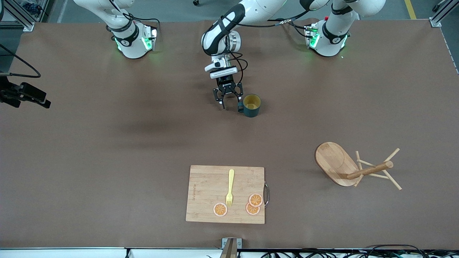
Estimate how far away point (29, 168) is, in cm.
108.2
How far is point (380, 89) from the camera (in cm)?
120.0
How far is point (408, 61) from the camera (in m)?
1.260
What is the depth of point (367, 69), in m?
1.242
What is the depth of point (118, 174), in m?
1.072
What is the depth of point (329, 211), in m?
0.995
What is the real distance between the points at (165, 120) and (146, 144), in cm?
14.8
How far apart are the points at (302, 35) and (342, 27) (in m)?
0.250
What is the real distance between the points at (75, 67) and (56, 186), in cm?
63.2
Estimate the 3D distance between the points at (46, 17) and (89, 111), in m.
2.041
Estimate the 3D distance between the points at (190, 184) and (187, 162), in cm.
10.0
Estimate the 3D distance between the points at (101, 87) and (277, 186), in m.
1.014
